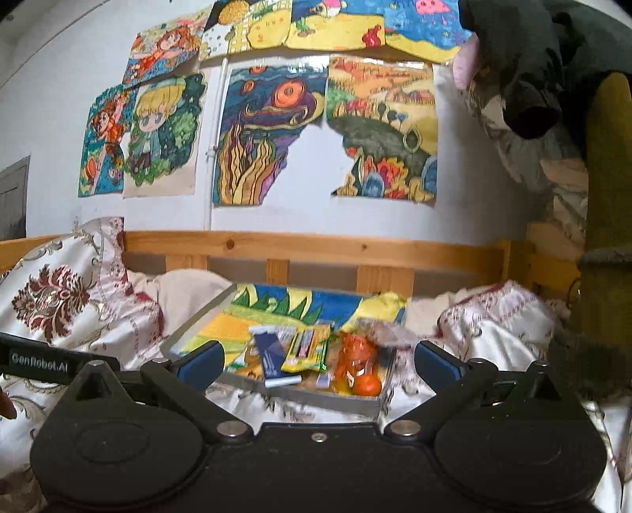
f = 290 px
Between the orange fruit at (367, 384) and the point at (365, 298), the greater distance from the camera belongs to the point at (365, 298).
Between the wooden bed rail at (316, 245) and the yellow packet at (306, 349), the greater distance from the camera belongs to the wooden bed rail.
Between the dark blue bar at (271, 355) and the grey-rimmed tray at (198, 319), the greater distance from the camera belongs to the grey-rimmed tray.
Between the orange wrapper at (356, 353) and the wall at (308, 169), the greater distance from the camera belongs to the wall.
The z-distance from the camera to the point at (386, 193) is 63.9cm.
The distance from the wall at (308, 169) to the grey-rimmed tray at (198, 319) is 40.4cm.
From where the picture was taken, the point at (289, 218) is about 67.1cm away.
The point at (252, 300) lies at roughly 60.6cm from the camera.
